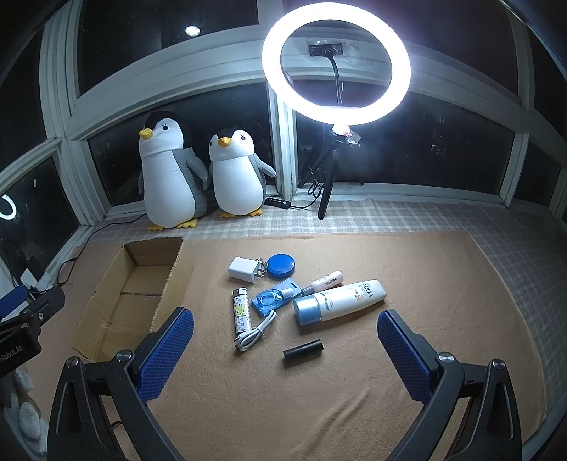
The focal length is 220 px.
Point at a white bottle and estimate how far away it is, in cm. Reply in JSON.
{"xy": [339, 301], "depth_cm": 29.9}
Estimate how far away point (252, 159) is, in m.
0.461
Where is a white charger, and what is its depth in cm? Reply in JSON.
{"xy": [245, 269], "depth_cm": 36.6}
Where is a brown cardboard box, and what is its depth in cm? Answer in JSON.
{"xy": [142, 285], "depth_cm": 36.7}
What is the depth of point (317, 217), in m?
0.514
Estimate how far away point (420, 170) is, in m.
0.553
